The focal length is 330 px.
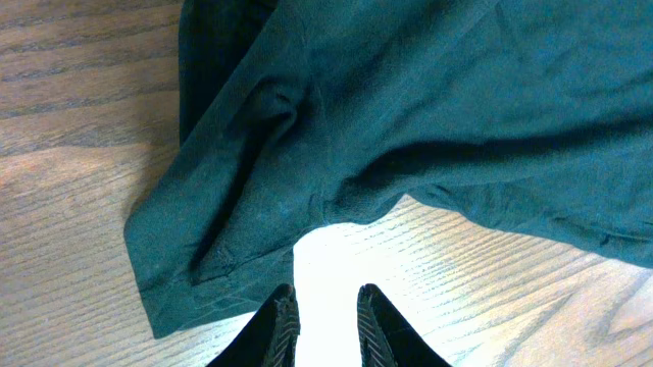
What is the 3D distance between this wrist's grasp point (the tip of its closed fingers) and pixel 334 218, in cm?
7.9

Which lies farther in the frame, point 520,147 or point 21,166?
point 520,147

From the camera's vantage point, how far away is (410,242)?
186 mm

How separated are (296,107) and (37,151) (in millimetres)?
111

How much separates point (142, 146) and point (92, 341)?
0.311ft

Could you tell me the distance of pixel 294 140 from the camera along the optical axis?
159mm

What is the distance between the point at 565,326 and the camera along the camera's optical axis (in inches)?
8.90

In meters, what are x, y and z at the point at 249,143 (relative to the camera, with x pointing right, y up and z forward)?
(-0.037, 0.019, 0.155)

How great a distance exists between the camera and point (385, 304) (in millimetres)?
79

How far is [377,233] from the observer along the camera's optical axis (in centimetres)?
18.1

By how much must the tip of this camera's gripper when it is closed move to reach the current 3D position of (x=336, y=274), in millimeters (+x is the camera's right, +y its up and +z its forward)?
(5, -15, 83)

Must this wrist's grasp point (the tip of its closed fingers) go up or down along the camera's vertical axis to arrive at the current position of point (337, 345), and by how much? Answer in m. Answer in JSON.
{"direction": "down", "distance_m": 0.057}

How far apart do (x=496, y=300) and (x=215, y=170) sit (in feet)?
0.61

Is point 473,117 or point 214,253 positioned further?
point 473,117

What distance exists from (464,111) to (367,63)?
6.1 centimetres

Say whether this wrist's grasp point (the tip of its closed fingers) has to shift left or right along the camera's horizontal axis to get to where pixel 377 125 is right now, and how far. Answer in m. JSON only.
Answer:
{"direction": "right", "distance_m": 0.025}

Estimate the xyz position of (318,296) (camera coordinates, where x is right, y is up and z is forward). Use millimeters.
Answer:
(-6, -60, 178)

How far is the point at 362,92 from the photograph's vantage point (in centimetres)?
16.4

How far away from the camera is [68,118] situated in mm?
138

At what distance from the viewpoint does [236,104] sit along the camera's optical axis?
151mm

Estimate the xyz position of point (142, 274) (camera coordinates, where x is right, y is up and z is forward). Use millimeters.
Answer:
(-87, -42, 152)

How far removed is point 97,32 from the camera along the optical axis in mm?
135

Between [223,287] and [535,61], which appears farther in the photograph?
[535,61]

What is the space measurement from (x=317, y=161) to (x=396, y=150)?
0.04m

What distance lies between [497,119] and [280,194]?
129 millimetres
